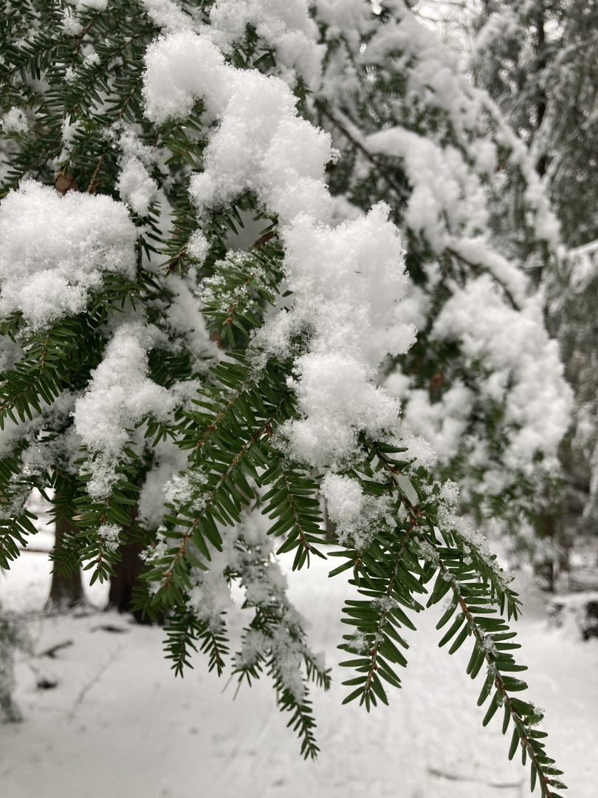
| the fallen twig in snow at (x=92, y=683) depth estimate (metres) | 3.49 |
